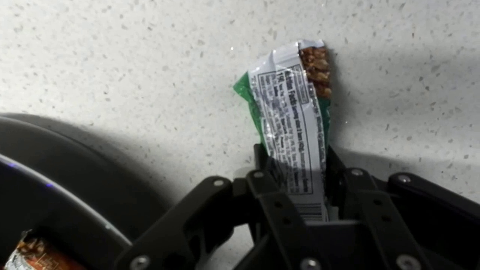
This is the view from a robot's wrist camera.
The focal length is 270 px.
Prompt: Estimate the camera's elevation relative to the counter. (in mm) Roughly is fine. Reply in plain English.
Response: It's 159 millimetres up.

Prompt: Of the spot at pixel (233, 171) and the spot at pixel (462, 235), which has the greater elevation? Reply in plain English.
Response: It's the spot at pixel (462, 235).

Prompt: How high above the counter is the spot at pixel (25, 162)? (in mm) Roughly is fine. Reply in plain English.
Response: Its height is 56 millimetres.

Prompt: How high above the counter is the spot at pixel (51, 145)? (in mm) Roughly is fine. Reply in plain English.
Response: It's 35 millimetres up.

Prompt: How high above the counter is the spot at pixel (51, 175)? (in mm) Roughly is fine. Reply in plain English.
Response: Its height is 56 millimetres.

